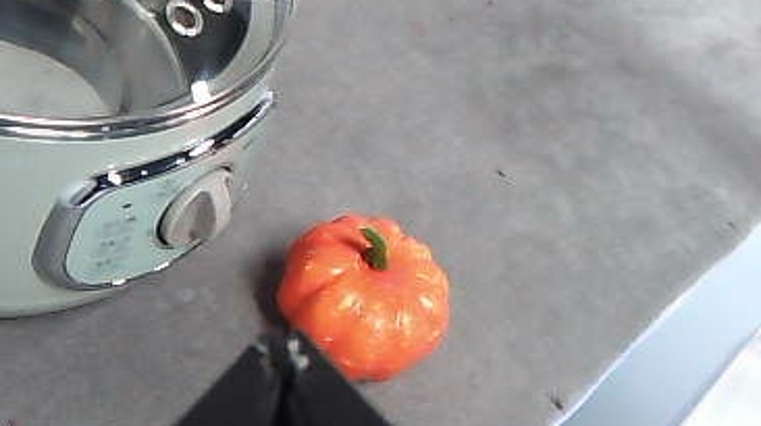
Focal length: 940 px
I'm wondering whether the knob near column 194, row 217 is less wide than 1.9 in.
Yes
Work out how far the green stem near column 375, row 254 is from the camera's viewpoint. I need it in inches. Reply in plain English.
Measured from the camera, the green stem near column 375, row 254 is 17.5 in away.
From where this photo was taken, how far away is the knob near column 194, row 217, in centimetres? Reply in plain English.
From where the picture was taken, the knob near column 194, row 217 is about 38.6 cm away.
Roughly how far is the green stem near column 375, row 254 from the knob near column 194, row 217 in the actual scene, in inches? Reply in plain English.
Straight-line distance, the green stem near column 375, row 254 to the knob near column 194, row 217: 4.0 in.
